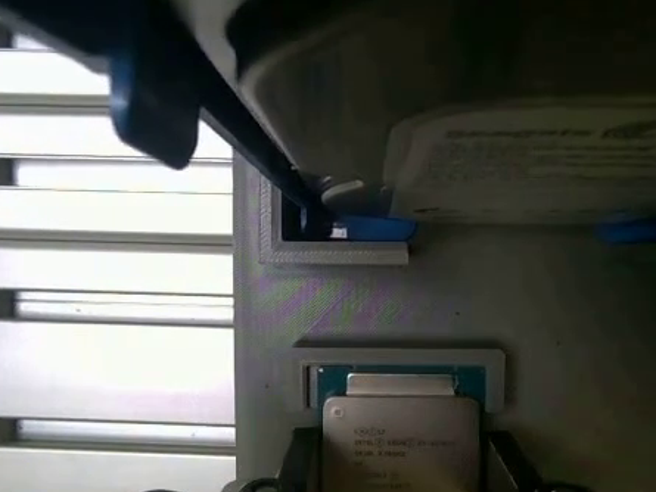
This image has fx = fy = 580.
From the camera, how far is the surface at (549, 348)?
6.3 in
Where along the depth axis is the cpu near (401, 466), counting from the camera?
5.8 in
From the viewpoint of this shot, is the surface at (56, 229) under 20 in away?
Yes
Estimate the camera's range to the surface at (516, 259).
6.4 in
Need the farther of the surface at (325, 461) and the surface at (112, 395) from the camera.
The surface at (112, 395)
